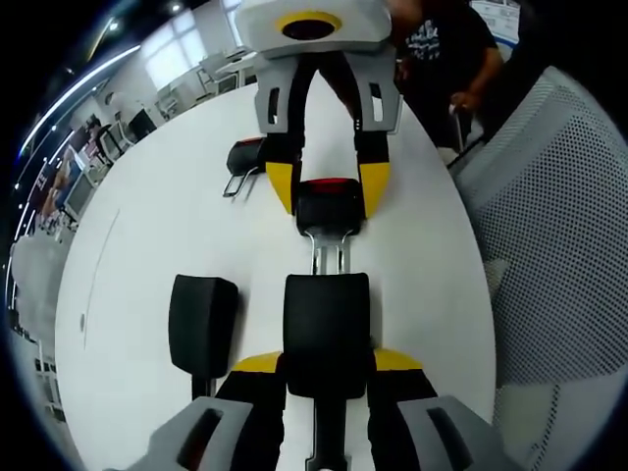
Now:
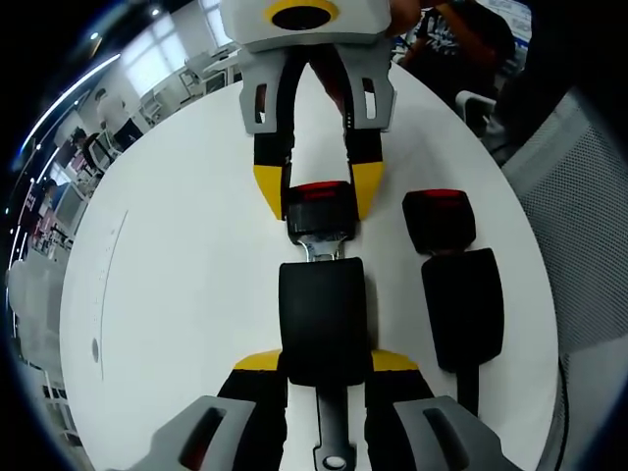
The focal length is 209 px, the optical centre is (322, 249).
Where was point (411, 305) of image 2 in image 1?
[278, 317]
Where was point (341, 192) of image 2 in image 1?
moved
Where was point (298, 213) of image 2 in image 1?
moved
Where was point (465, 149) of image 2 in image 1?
[409, 157]
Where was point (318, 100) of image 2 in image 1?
hidden
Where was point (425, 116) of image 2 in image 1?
hidden
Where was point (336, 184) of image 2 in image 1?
moved
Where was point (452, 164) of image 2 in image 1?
hidden
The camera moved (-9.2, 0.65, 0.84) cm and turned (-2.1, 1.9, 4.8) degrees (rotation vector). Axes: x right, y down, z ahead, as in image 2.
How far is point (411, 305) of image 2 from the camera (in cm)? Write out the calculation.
In image 1: (278, 317)
Lens distortion: too large to triangulate
Depth: about 12.9 cm
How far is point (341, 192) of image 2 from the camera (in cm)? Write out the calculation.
In image 1: it moved, so can't triangulate
Depth: about 14.5 cm
